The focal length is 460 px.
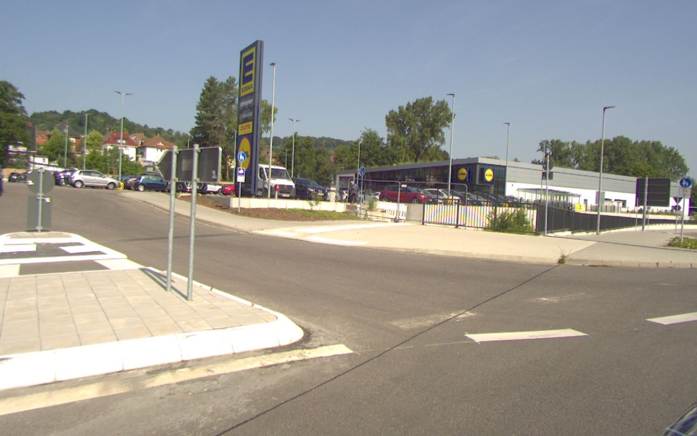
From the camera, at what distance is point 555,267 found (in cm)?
1132

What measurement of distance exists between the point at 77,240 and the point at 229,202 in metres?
11.9

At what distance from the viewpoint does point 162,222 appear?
51.8 ft

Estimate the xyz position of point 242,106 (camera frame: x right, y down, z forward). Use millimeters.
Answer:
(-5780, -5859, 24423)

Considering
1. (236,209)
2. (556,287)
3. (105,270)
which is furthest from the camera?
(236,209)

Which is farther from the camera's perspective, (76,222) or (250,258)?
(76,222)

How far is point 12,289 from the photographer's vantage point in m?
5.35

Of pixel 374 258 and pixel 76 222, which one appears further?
pixel 76 222

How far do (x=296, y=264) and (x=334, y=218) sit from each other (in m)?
13.2

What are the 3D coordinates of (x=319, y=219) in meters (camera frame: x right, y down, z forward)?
(-1.41, 0.05, 21.44)

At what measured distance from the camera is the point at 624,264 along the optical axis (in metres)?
12.6

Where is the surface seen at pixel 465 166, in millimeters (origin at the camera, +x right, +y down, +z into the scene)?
(17056, -7388, 68751)

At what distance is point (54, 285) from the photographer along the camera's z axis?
563cm

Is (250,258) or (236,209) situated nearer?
(250,258)

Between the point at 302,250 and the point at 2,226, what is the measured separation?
8323 millimetres

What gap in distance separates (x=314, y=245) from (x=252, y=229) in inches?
129

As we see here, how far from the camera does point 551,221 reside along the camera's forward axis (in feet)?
70.7

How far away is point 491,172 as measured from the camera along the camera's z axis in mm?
68075

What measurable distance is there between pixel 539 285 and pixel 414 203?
21.9 meters

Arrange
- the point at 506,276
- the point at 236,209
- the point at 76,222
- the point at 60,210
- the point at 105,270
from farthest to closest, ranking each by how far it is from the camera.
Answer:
the point at 236,209, the point at 60,210, the point at 76,222, the point at 506,276, the point at 105,270

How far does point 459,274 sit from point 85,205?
15.8 m

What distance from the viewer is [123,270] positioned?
6.84 meters

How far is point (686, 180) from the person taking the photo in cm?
2152
